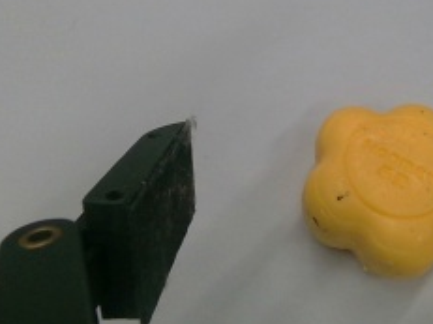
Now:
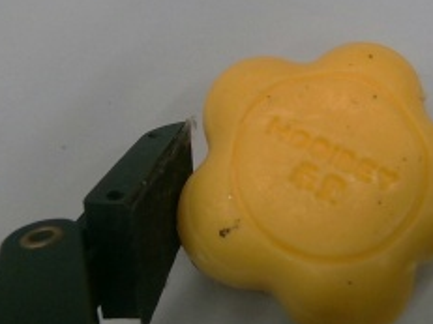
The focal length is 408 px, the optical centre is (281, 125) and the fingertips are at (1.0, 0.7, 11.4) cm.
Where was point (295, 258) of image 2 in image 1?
[377, 217]
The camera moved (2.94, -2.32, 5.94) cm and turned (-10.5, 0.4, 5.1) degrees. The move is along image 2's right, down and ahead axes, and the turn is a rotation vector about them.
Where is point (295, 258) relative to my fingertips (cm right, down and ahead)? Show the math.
Same point in image 1: (377, 217)
Lens distortion: small
Corrected for the turn = (377, 217) rotated by (10.5, -0.4, -5.1) degrees = (376, 132)
Shift in y = 132 - 258 = -126 px
Pixels from centre = 132 - 125 = 7 px
Depth = (focal length × move down - pixels from centre × move ahead) / shift = (408 × (-2.32) - 7 × 5.94) / (-126) = (-946.56 - 41.58) / (-126) = -988.14 / (-126) = 7.8 cm
Right of the camera = (x - centre x) × depth / focal length = (295 - 281) × 7.8 / 408 = 0.3 cm
Down from the camera = (y - centre y) × depth / focal length = (258 - 125) × 7.8 / 408 = 2.5 cm
Offset = (right, down, depth) - fingertips = (0.3, 2.5, 7.8) - (1.0, 0.7, 11.4) = (-0.7, 1.8, -3.6) cm
Between the fingers? maybe
